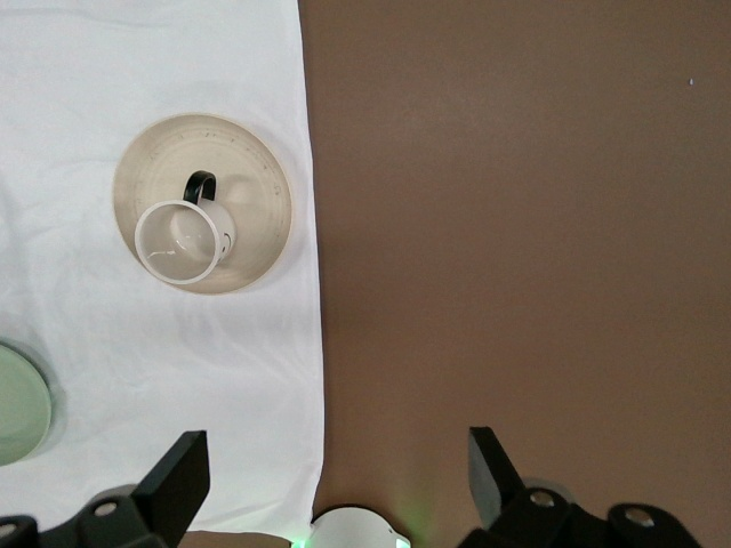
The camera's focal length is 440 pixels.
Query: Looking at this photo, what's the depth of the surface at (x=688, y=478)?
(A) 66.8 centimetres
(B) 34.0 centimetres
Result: (A)
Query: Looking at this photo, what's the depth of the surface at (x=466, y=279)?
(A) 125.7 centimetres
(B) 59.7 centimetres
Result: (B)
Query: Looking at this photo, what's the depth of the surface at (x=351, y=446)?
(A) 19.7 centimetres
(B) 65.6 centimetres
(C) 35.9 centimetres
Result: (B)
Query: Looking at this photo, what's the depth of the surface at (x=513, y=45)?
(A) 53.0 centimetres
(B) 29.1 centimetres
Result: (A)
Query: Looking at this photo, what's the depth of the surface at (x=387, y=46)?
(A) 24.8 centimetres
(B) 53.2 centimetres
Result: (B)
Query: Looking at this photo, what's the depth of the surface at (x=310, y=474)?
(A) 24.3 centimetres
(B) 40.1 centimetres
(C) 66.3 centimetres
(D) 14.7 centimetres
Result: (C)
